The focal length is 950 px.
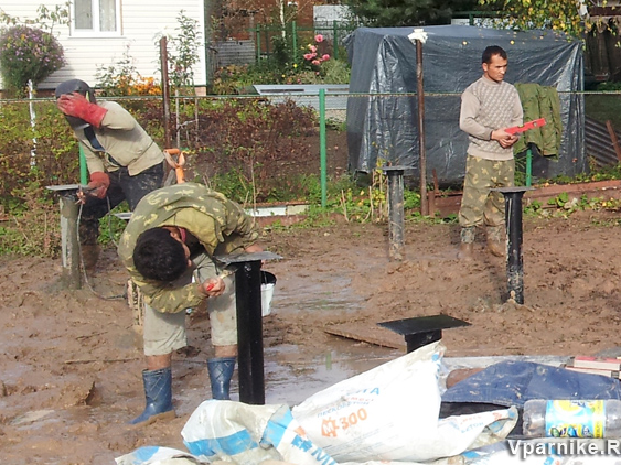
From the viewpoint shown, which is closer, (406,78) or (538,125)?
(538,125)

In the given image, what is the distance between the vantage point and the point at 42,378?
6.18 m

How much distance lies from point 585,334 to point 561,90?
290 inches

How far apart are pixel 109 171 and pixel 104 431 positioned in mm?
3484

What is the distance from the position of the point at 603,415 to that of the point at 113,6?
59.4ft

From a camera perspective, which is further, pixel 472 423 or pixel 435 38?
pixel 435 38

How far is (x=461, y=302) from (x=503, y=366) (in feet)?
10.6

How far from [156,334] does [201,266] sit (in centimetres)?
45

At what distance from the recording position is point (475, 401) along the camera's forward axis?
4.01m

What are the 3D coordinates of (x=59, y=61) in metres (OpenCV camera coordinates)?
(-5.08, -3.46, 19.27)

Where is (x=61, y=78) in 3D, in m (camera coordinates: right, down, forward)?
(-5.21, -3.22, 19.96)

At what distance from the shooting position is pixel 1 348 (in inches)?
272

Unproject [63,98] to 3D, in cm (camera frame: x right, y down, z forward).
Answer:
(-193, -104, 743)

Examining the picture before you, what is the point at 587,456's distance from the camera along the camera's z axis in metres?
3.56

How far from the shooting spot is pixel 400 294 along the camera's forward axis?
7.86m

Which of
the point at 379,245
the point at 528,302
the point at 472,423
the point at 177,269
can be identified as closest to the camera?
the point at 472,423

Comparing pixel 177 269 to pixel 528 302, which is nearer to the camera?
pixel 177 269

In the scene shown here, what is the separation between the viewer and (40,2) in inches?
773

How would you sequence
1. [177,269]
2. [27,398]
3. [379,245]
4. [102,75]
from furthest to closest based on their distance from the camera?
1. [102,75]
2. [379,245]
3. [27,398]
4. [177,269]

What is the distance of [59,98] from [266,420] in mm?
4622

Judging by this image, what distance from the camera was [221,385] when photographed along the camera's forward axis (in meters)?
5.19

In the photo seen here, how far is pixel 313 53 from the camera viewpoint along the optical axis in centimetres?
2355

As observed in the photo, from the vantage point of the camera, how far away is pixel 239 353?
461 cm
